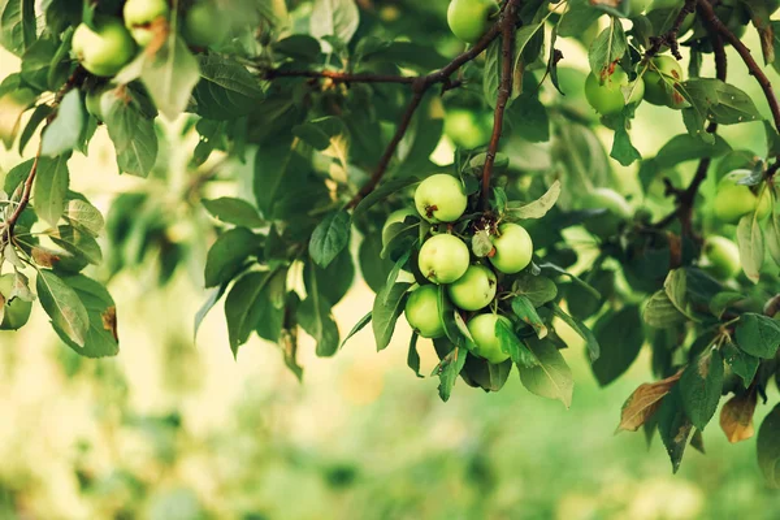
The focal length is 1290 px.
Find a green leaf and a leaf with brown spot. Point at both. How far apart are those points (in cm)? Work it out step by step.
Green leaf: at (702, 388), depth ≈ 116.0 cm
Leaf with brown spot: at (645, 403), depth ≈ 121.1 cm
Gap in the image plane ≈ 4.6 cm
Depth gap = 121.1 - 116.0 = 5.1 cm
Distance = √(gap in the image plane² + depth gap²) = √(4.6² + 5.1²) = 6.9 cm
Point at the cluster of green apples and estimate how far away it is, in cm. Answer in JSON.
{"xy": [460, 267], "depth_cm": 103.5}
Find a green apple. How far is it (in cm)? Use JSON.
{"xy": [103, 47], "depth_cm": 95.0}
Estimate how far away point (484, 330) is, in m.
1.06
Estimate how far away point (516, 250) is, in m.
1.05
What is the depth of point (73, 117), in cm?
94.9
